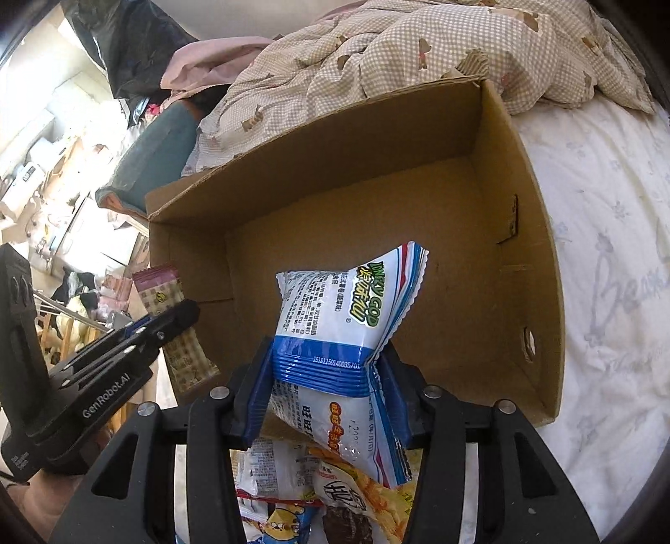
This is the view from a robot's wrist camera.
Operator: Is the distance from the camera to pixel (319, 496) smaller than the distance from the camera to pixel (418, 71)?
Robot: yes
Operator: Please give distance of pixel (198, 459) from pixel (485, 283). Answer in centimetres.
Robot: 20.5 centimeters
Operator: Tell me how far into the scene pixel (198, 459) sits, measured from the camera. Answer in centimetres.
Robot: 4.6 centimeters
